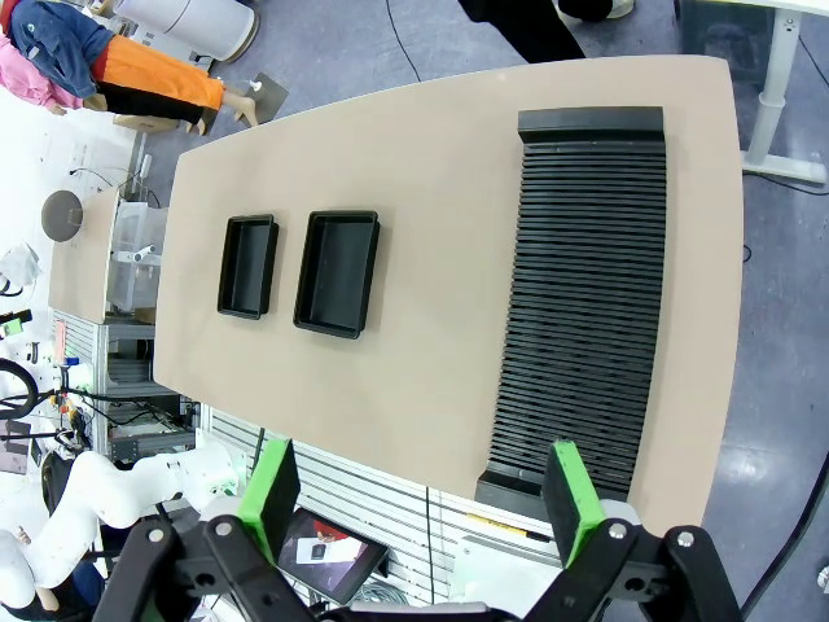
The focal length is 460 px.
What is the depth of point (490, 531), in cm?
70.6
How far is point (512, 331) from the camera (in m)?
0.546
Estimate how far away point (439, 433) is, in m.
0.620
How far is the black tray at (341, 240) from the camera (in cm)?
71.6
